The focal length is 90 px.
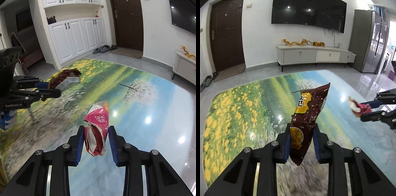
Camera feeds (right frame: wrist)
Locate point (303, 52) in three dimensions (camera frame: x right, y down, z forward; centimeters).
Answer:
(8.6, -75.4, 140.3)

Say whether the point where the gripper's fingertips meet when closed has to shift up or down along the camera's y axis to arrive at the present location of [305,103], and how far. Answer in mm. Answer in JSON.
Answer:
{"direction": "up", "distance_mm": 34}

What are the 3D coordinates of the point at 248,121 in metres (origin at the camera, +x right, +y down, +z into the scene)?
(-0.130, 0.060, 0.210)

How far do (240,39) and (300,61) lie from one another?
1.48 m

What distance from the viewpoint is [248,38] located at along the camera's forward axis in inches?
45.00

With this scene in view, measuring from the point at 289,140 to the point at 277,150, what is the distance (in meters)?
0.02

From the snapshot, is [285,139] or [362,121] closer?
[285,139]

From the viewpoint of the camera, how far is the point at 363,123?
0.21 metres

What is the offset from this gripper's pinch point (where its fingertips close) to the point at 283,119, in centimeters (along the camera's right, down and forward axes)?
(-4.2, 1.4, 9.3)

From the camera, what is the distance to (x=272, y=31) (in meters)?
1.21

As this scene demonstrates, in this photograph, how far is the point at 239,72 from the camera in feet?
4.87

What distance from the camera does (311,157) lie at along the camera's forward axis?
153 mm

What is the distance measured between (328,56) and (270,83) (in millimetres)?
1651

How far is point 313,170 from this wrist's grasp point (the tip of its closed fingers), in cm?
9.8

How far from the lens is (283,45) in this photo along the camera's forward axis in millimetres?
1372

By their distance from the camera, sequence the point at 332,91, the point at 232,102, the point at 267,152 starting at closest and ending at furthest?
1. the point at 267,152
2. the point at 232,102
3. the point at 332,91

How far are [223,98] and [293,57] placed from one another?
1.32 meters

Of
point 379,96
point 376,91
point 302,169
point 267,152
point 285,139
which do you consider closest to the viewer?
point 267,152

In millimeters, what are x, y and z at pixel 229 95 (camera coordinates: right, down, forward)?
(-265, -14, 286)

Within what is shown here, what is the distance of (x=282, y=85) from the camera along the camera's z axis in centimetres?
33.7

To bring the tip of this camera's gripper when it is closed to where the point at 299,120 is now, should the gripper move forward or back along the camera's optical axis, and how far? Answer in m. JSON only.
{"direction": "back", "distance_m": 0.028}

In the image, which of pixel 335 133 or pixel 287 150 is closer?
pixel 287 150

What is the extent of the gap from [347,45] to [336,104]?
8.024 feet

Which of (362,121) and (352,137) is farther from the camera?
(352,137)

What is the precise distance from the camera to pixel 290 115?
0.23 metres

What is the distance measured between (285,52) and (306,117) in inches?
55.24

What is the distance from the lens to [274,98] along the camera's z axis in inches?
11.02
